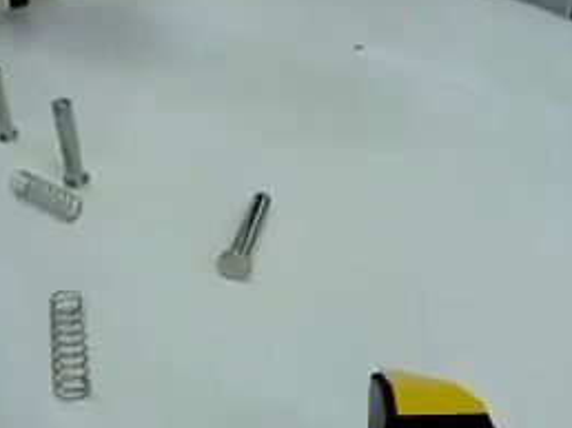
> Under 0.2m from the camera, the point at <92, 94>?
no
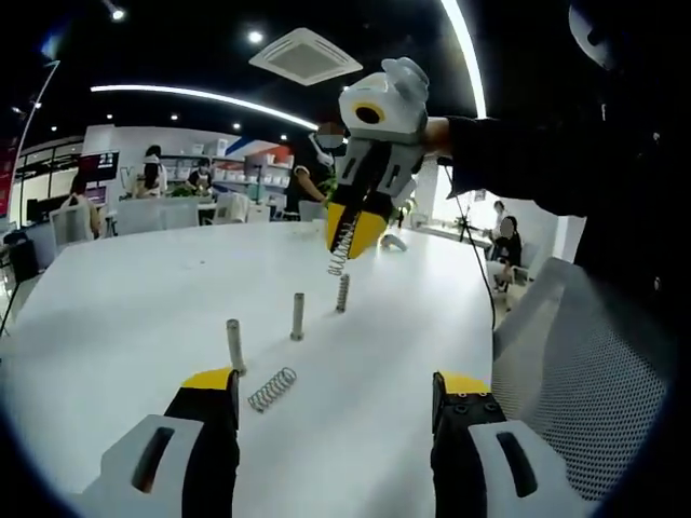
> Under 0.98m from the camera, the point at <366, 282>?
yes
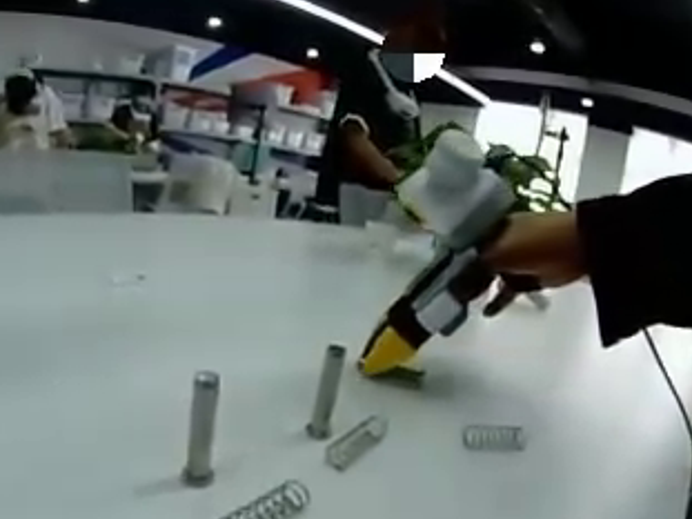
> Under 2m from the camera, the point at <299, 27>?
no
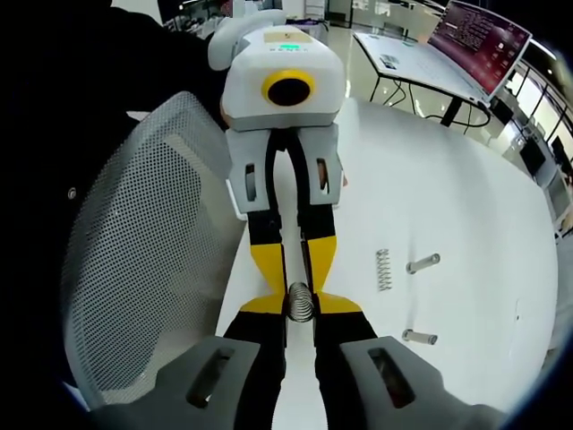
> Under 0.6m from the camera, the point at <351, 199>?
yes
